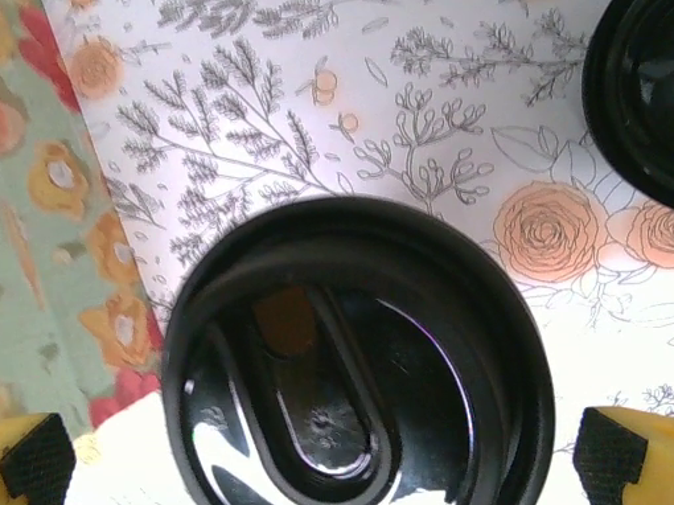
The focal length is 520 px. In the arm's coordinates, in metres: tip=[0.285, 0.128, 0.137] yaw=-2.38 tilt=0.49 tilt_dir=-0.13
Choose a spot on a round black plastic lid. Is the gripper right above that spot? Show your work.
Round black plastic lid: pixel (353, 377)
Spot straight below the gripper: (344, 406)
Gap right in the picture ≈ 0.002 m
Gap up in the picture ≈ 0.006 m
Picture right, in the arm's axes = (cos(yaw), sin(yaw)) = (cos(-2.38), sin(-2.38)) = (-0.724, -0.690)
Picture up, in the arm's axes = (-sin(yaw), cos(yaw)) = (0.690, -0.724)
Move = gap right × picture right + gap up × picture up = 0.002 × (-0.724, -0.690) + 0.006 × (0.690, -0.724) = (0.003, -0.006) m
Target = tip + move = (0.285, 0.128) + (0.003, -0.006) = (0.288, 0.122) m
Distance to move = √(0.003² + (-0.006)²) = 0.007 m
Lined up (within 0.02 m)? 0.007 < 0.02, so yes
